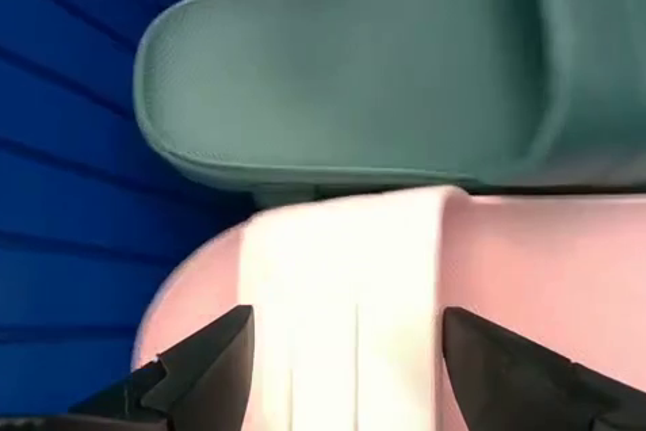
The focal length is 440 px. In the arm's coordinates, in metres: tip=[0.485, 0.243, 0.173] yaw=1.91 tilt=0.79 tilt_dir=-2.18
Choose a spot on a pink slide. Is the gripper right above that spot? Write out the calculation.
Pink slide: at (416, 312)
Where the gripper would land: (370, 328)
Gap right in the picture: about 0.013 m
Gap up in the picture: about 0.004 m
Picture right, in the arm's axes = (cos(yaw), sin(yaw)) = (cos(1.91), sin(1.91)) = (-0.333, 0.943)
Picture up, in the arm's axes = (-sin(yaw), cos(yaw)) = (-0.943, -0.333)
Move = gap right * picture right + gap up * picture up = 0.013 * (-0.333, 0.943) + 0.004 * (-0.943, -0.333) = (-0.008, 0.011) m
New position = tip + move = (0.485, 0.243) + (-0.008, 0.011) = (0.477, 0.254) m
Distance to move = sqrt((-0.008)^2 + 0.011^2) = 0.014 m
Lined up (within 0.02 m)? 0.014 < 0.02, so yes
